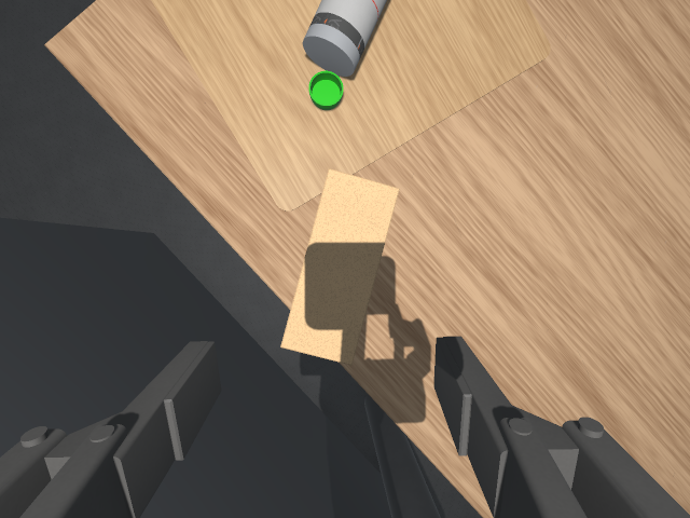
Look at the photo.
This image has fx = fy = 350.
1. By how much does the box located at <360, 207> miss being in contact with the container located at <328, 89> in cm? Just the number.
12
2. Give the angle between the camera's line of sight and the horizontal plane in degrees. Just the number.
87
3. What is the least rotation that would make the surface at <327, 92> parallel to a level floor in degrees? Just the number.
0
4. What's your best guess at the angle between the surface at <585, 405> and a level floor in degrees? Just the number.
0
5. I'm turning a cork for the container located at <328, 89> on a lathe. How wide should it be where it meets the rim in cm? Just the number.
4
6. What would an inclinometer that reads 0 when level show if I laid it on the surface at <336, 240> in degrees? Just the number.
0
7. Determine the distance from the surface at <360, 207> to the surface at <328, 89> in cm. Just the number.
26
